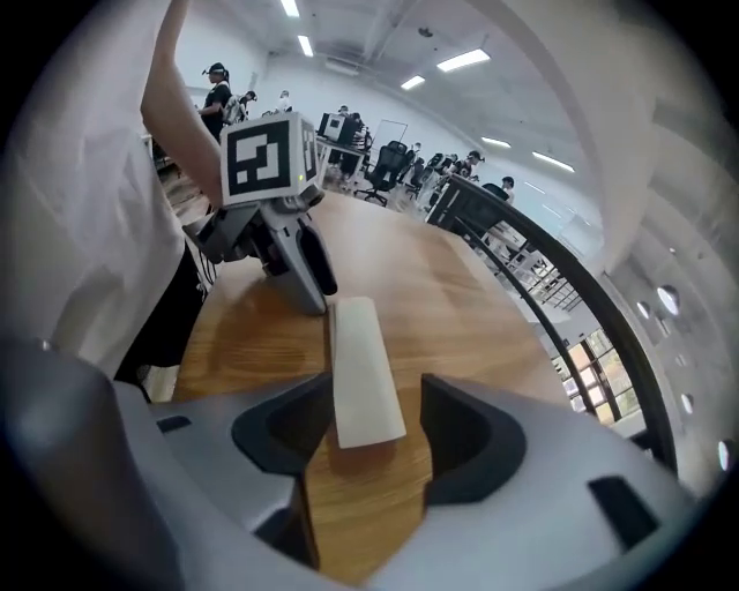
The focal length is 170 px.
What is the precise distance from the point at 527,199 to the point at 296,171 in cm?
574.0

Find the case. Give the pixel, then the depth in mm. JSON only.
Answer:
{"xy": [363, 371], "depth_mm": 164}

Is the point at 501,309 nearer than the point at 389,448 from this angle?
No

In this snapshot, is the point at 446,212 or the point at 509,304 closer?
the point at 509,304

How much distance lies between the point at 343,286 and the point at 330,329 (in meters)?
0.089

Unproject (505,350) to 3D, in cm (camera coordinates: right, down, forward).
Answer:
(28.5, 12.9, 31.7)

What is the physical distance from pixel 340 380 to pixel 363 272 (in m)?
0.197

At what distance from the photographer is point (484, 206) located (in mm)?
799

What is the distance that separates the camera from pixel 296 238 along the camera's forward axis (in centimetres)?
16.1

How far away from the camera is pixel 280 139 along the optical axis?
0.090m

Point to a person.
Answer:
(219, 92)

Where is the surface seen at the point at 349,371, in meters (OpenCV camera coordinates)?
(-0.025, 0.079, 0.162)

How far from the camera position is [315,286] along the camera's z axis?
17.7 cm

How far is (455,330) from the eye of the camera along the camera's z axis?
299mm

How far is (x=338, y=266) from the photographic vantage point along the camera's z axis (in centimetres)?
30.0

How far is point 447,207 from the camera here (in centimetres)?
111.6

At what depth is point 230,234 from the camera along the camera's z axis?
0.385ft

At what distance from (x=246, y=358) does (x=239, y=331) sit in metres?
0.033

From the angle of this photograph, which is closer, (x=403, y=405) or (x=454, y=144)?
(x=403, y=405)
